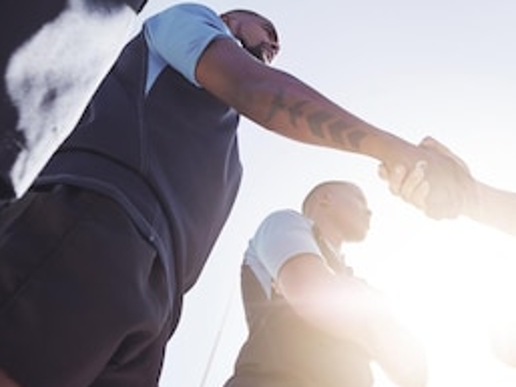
So how far away from us is the dark navy shirt at (161, 141) in this picture? [meters]
1.42 metres
